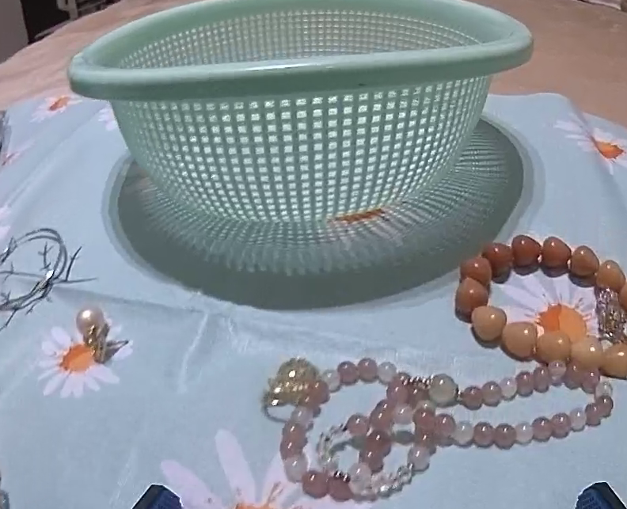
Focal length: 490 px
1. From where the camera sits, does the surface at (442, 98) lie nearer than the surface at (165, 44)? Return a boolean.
true
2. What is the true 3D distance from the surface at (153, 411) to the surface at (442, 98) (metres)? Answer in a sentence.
My estimate is 0.135m.
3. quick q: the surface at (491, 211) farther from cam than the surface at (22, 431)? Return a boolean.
true
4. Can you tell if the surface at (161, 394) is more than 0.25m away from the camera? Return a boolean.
false
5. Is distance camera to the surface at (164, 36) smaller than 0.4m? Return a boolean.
true
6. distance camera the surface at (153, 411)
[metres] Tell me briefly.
Estimated at 0.136m.
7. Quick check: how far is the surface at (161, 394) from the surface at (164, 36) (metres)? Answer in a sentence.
The distance is about 0.209m.
